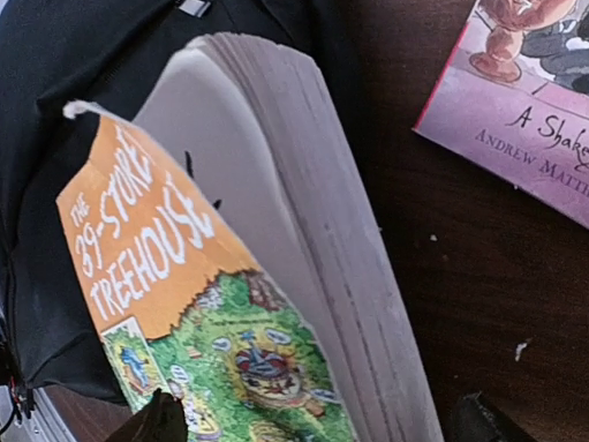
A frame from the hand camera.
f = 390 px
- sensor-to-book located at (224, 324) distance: 0.10m
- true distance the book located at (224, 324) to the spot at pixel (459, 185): 0.09m
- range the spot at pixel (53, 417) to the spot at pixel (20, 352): 0.21m
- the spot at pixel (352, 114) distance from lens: 0.13m
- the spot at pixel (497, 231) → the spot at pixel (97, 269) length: 0.14m
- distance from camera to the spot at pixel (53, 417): 0.35m
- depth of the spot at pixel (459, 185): 0.12m
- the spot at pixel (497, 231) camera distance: 0.11m
